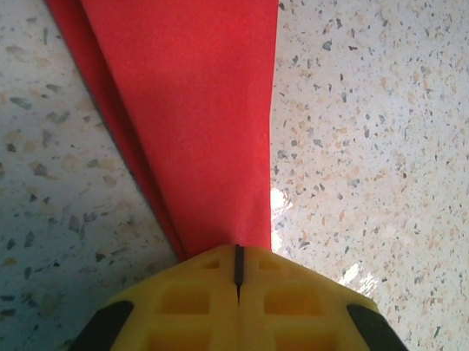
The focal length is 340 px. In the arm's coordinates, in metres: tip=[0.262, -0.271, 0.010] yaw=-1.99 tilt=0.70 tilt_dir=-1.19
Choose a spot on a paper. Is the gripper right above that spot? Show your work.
Paper: at (192, 82)
Going straight down, the gripper lands at: (233, 263)
Error right in the picture ≈ -0.015 m
Error up in the picture ≈ 0.049 m
Picture right, in the arm's axes = (cos(yaw), sin(yaw)) = (cos(-1.99), sin(-1.99)) = (-0.407, -0.913)
Picture up, in the arm's axes = (-sin(yaw), cos(yaw)) = (0.913, -0.407)
Move = error right × picture right + error up × picture up = -0.015 × (-0.407, -0.913) + 0.049 × (0.913, -0.407) = (0.051, -0.006) m
New position = tip + move = (0.262, -0.271) + (0.051, -0.006) = (0.313, -0.277) m
Length of the move = √(0.051² + (-0.006)²) = 0.051 m
Lined up (within 0.02 m)? 0.051 ≥ 0.02, so no
